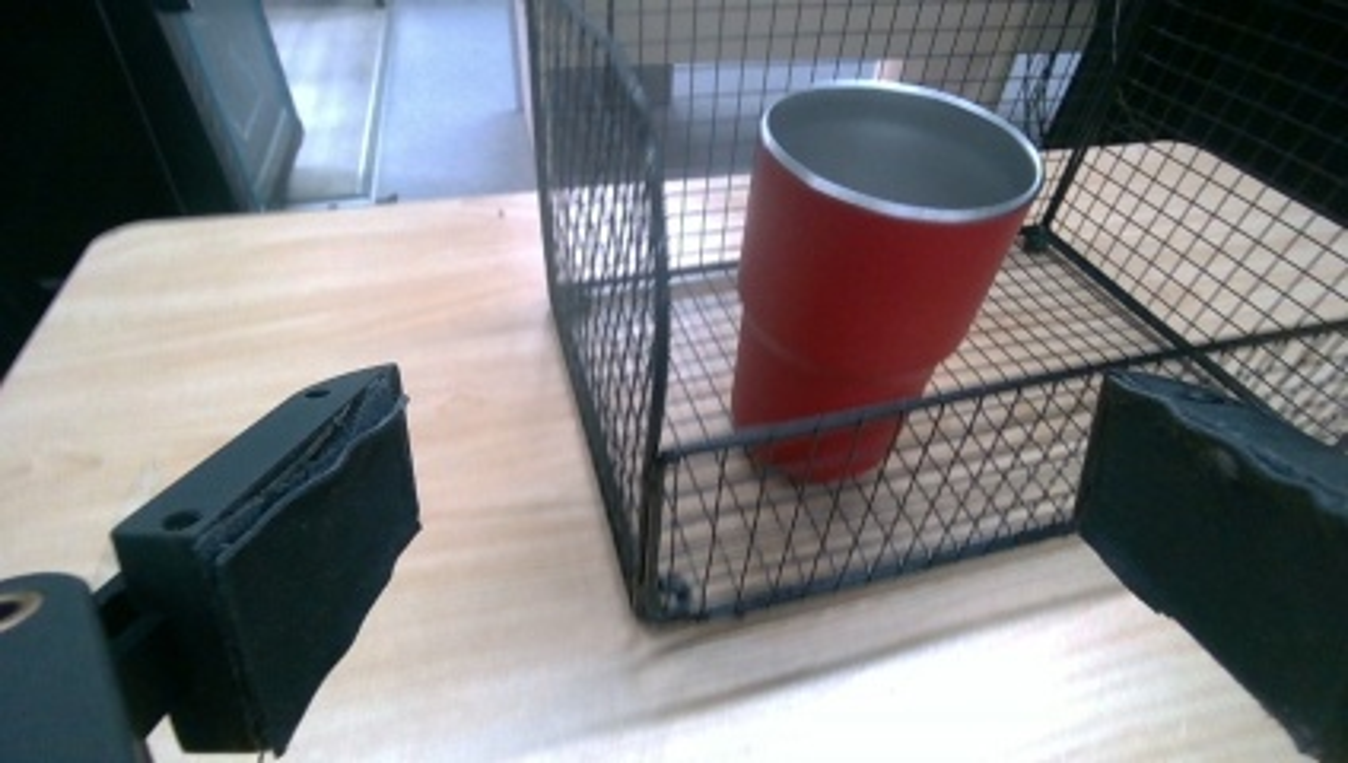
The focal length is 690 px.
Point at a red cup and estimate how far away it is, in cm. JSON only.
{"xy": [894, 182], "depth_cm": 25.4}
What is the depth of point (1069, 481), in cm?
30.4
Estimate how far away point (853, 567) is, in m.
0.264
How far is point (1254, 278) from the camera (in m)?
0.432
